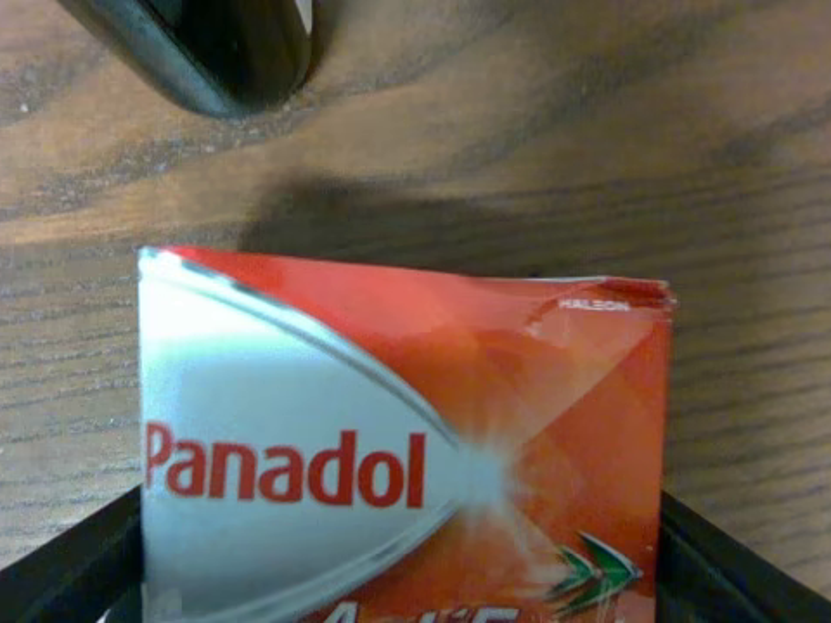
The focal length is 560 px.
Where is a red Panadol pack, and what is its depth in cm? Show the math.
Pixel: (405, 416)
Endpoints: (142, 433), (662, 443)
Size in pixels = √((662 - 142)² + (443 - 433)²) = 520 px
Physical size ≈ 6.4 cm
Depth = focal length · physical size / size in pixels = 560 · 6.4 / 520 = 6.9 cm
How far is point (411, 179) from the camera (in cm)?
10.3
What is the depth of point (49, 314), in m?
0.106
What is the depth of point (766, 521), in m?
0.097
